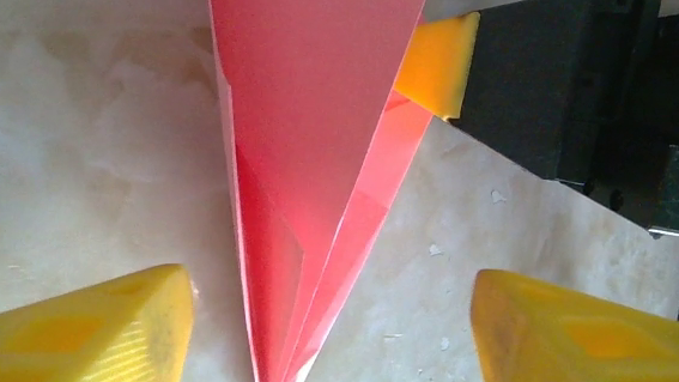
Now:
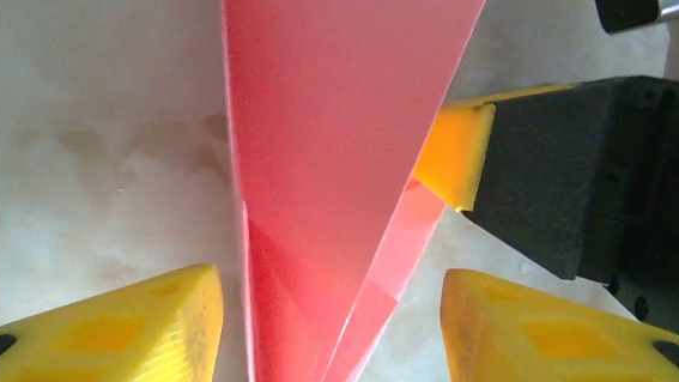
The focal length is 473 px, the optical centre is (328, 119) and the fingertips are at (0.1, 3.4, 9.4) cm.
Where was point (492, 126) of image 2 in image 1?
[477, 34]
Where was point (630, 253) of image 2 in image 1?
[604, 152]
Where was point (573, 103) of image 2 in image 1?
[553, 9]
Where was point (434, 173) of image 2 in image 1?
[417, 85]
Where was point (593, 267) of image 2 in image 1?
[571, 167]
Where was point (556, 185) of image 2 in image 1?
[537, 89]
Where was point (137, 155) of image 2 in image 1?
[123, 63]
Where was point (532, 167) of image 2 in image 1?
[515, 72]
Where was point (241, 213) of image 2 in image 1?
[228, 132]
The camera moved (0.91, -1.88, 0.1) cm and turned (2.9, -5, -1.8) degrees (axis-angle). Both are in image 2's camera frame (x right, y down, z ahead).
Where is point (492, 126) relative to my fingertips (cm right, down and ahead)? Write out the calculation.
Match in image 1: (477, 34)
Lens distortion: small
With the camera's turn undone = (477, 34) rotated by (-2.9, 5, 1.8) degrees = (525, 62)
Parallax in y = 62 − 126 = -64 px
Pixels from centre = 62 − 119 = -57 px
Depth = (focal length × move down − pixels from centre × move ahead) / parallax = (473 × (-1.88) − (-57) × 0.1) / (-64) = (-889.24 − (-5.7)) / (-64) = -883.54 / (-64) = 13.8 cm
Right of the camera = (x − centre x) × depth / focal length = (492 − 328) × 13.8 / 473 = 4.8 cm
Down from the camera = (y − centre y) × depth / focal length = (126 − 119) × 13.8 / 473 = 0.2 cm
From the fingertips = (right, down, depth) − fingertips = (4.8, 0.2, 13.8) − (0.1, 3.4, 9.4) = (4.7, -3.2, 4.4) cm
Is that point where the fingertips would close? no
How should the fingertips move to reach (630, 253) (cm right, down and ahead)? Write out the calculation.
Match in image 1: (604, 152)
Lens distortion: small
With the camera's turn undone = (604, 152) rotated by (-2.9, 5, 1.8) degrees = (663, 189)
Parallax in y = 189 − 253 = -64 px
Pixels from centre = 189 − 119 = 70 px
Depth = (focal length × move down − pixels from centre × move ahead) / parallax = (473 × (-1.88) − 70 × 0.1) / (-64) = (-889.24 − 7) / (-64) = -896.24 / (-64) = 14.0 cm
Right of the camera ≈ 9.1 cm
Down from the camera ≈ 4.0 cm
From the fingertips = (right, down, depth) − fingertips = (9.1, 4.0, 14.0) − (0.1, 3.4, 9.4) = (9.0, 0.6, 4.6) cm
Is that point where the fingertips would close? no
